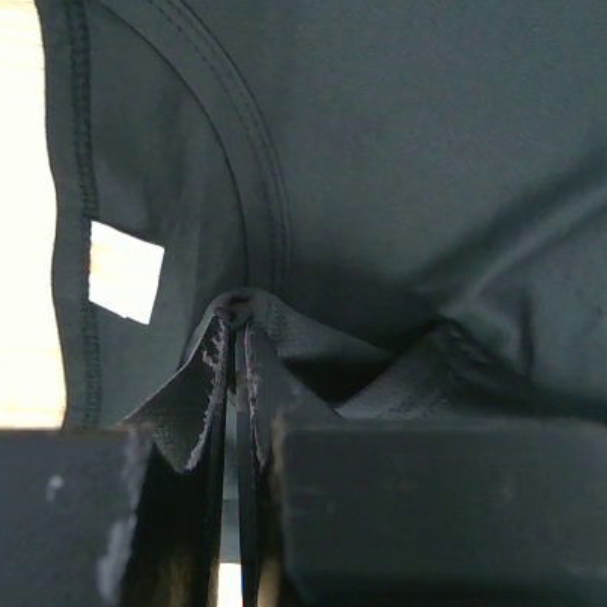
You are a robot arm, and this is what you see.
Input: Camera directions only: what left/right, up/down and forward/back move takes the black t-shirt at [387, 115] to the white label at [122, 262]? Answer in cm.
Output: left: 8.4, down: 4.5, forward: 2.0
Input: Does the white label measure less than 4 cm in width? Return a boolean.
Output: true
